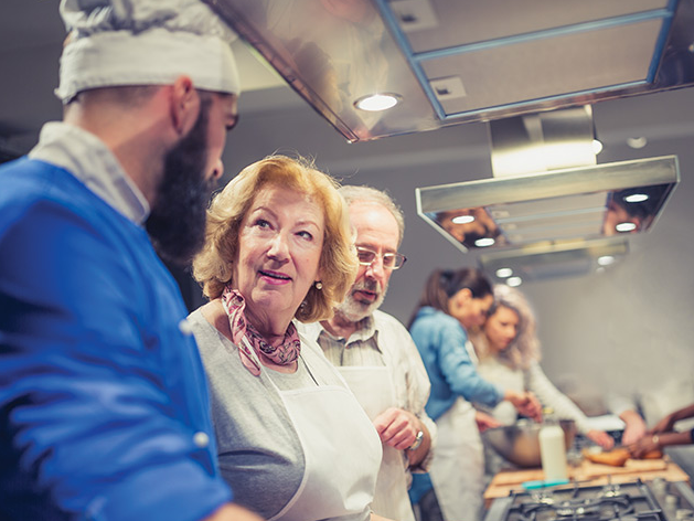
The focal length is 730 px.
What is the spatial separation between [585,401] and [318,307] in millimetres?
3616

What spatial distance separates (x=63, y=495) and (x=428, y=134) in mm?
4233

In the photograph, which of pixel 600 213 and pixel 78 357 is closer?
pixel 78 357

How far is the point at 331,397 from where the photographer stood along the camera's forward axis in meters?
1.20

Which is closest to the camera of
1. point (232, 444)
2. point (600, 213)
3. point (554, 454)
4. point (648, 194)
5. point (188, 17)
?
point (188, 17)

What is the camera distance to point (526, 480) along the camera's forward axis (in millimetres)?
2618

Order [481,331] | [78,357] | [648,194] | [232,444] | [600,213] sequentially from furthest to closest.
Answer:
1. [481,331]
2. [600,213]
3. [648,194]
4. [232,444]
5. [78,357]

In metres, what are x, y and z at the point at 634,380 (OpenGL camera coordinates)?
(1.86, -0.77, -4.64)

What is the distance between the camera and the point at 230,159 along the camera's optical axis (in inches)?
158

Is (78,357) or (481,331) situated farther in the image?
(481,331)

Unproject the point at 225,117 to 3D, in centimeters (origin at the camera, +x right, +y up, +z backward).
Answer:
(-13, 16, -80)

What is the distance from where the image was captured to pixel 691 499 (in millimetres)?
1820

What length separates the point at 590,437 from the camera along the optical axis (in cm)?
308

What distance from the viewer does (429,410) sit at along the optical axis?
9.34 ft

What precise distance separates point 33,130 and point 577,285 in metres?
3.43

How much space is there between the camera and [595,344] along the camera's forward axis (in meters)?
4.77

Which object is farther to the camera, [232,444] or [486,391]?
[486,391]

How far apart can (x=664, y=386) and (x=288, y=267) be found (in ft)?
13.4

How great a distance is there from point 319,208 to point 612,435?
2670mm

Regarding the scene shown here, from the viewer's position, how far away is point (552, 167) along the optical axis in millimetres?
1854

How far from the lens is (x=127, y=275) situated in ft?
2.16

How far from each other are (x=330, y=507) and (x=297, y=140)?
335cm

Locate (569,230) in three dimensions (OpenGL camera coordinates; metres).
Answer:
(0.74, 0.10, -2.39)
